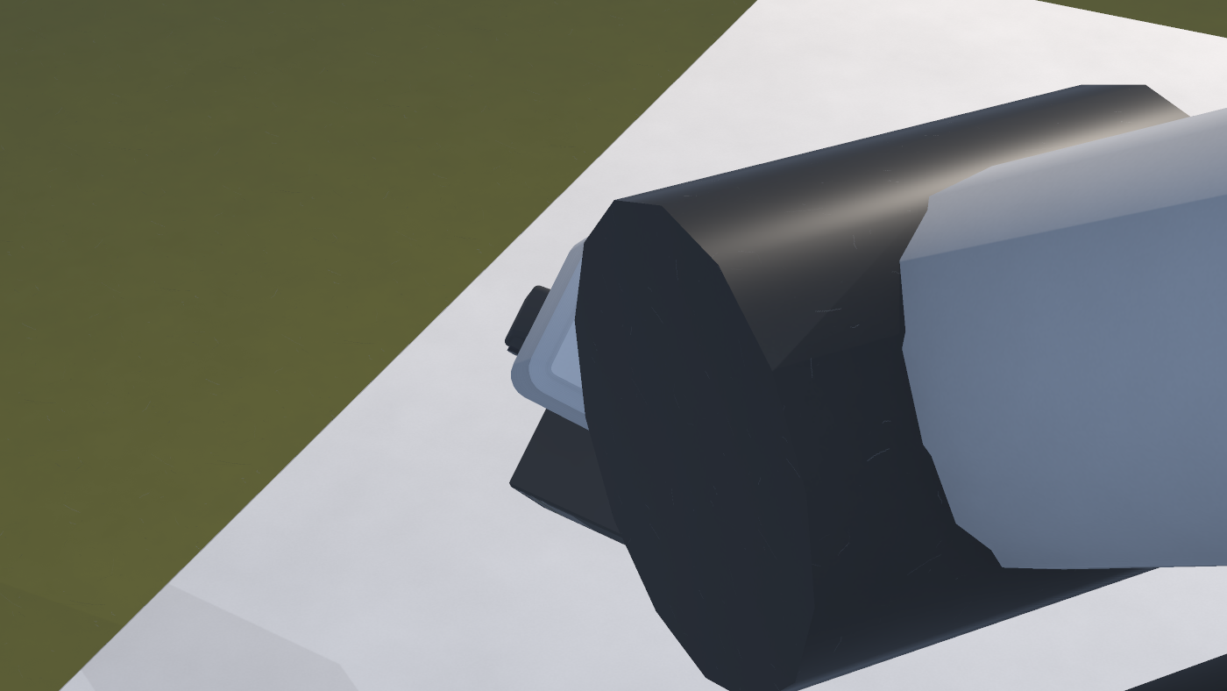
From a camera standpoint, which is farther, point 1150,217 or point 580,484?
point 580,484

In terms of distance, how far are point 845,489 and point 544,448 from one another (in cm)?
30.8

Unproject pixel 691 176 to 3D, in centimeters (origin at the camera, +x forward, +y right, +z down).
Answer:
(107.8, 3.6, -7.8)

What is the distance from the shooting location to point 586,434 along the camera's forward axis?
711 millimetres

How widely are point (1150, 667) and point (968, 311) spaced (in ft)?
1.40

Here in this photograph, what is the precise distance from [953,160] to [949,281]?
0.04m

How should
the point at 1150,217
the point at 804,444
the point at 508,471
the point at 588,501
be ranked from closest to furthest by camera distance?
the point at 1150,217 → the point at 804,444 → the point at 588,501 → the point at 508,471

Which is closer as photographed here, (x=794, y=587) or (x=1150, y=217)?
(x=1150, y=217)

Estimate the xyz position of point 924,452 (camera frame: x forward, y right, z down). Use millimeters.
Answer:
(418, 56, 19)

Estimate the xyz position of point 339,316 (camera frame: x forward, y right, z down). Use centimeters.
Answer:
(222.0, -26.0, -2.8)

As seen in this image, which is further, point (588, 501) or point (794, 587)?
point (588, 501)

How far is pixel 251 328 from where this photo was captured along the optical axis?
2203 millimetres

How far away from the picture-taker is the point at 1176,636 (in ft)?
2.67

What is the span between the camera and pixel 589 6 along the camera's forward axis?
109.13 inches

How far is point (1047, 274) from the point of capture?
0.39 metres

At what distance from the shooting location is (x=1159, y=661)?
31.55 inches

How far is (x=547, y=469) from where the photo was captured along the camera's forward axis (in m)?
0.71

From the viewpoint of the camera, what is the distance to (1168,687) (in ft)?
1.45

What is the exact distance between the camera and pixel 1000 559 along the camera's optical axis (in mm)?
434

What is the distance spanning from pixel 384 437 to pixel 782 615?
19.44 inches

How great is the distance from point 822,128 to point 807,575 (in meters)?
0.72

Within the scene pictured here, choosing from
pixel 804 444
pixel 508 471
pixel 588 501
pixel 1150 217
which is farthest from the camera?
pixel 508 471

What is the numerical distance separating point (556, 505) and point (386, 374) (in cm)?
25.3
